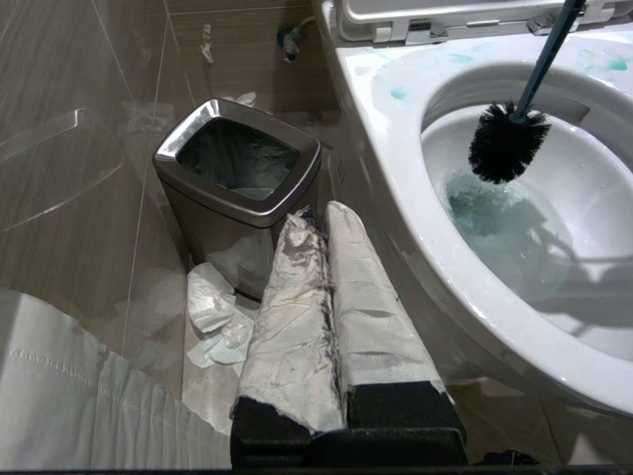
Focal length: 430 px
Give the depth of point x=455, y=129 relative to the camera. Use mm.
~623 millimeters.
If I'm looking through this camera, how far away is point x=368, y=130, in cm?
~50.1 centimeters.
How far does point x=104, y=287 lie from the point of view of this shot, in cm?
~46.7 centimeters.
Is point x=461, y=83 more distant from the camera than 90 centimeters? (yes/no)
No.
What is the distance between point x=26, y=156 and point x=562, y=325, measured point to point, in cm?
~58.5 centimeters.
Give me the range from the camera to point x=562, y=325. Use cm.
~52.6 centimeters.
